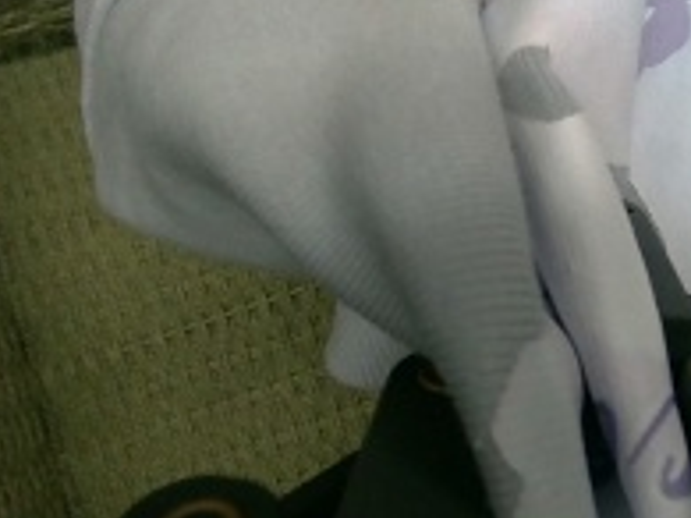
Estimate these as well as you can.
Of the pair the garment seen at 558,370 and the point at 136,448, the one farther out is the point at 136,448.
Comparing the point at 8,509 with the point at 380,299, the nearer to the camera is the point at 380,299.
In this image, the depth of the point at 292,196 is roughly 8 centimetres.
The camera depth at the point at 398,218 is 7 centimetres.
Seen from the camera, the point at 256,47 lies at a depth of 8 centimetres.
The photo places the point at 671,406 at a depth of 7 centimetres.
